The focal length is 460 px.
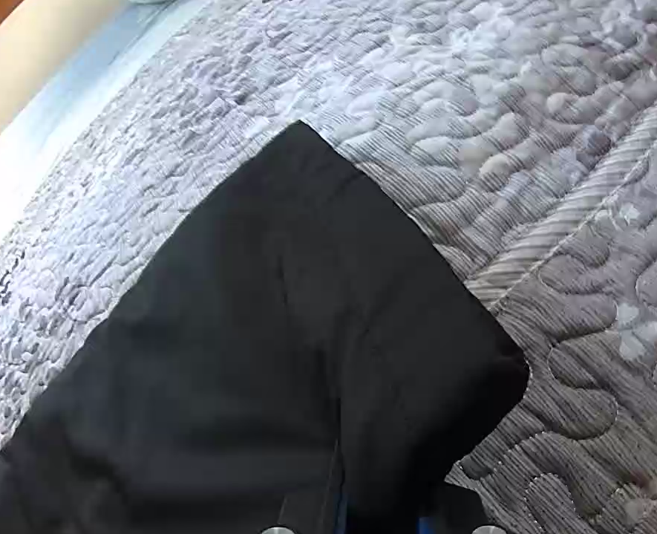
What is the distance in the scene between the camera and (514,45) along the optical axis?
0.756 ft

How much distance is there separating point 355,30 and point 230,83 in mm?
112

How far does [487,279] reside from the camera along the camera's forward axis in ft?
0.57

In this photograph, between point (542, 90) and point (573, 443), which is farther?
point (542, 90)

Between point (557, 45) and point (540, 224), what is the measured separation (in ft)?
0.42

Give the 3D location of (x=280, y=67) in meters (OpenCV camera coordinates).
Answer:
(-0.040, -0.155, 0.331)

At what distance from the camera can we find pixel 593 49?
0.673 ft

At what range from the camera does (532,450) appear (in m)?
0.13

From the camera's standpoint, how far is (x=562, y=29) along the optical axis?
223mm

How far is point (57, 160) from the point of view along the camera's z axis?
0.60m

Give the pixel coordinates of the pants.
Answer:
(262, 333)

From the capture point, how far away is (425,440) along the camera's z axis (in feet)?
0.32

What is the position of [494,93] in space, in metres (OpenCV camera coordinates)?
(0.084, -0.094, 0.218)

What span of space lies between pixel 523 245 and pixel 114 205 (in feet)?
1.03

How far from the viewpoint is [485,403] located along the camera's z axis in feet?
0.33

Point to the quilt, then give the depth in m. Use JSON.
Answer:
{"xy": [640, 162], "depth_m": 0.164}

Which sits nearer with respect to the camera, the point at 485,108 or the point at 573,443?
the point at 573,443

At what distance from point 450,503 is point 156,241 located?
0.813 ft

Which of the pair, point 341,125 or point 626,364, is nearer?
point 626,364
